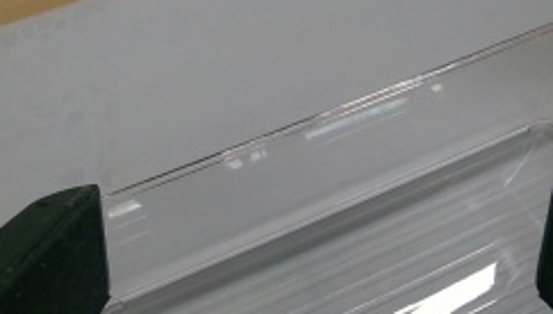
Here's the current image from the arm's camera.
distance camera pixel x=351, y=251 23.2 cm
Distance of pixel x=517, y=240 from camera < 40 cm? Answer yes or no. yes
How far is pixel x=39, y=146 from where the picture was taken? 28.4 cm
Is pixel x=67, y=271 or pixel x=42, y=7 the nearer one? pixel x=67, y=271
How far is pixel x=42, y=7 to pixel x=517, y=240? 36.2 cm
